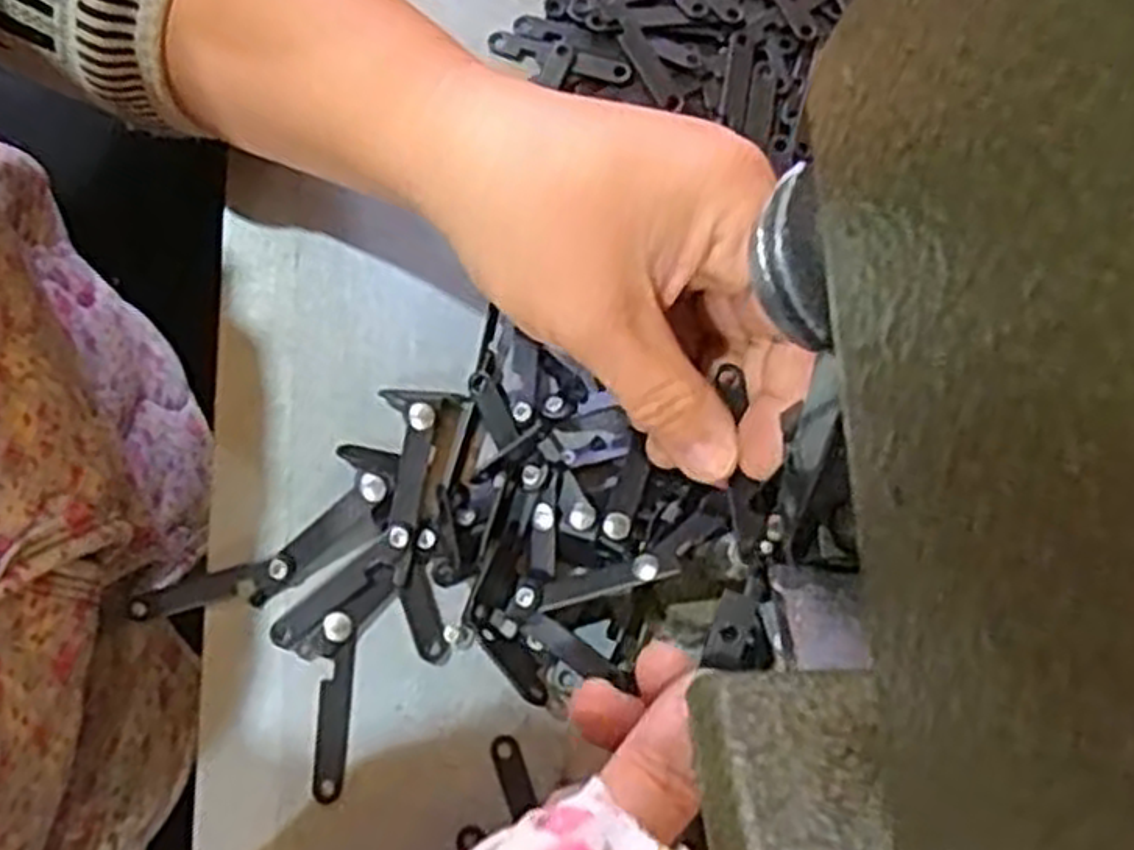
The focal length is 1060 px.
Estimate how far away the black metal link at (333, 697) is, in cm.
31.4
